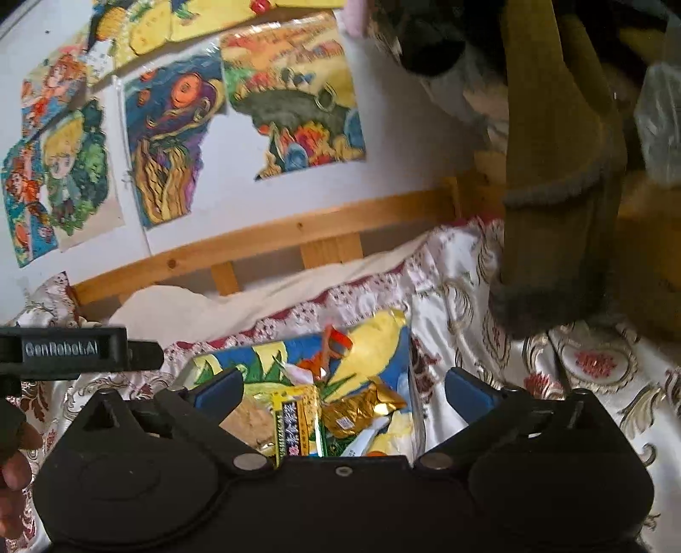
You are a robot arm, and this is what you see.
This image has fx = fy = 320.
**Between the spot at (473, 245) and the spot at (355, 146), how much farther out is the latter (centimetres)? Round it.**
20 cm

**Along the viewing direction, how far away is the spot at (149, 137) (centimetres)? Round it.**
55 cm

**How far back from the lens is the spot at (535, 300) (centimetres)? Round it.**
25 cm

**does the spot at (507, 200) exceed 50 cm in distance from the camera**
No

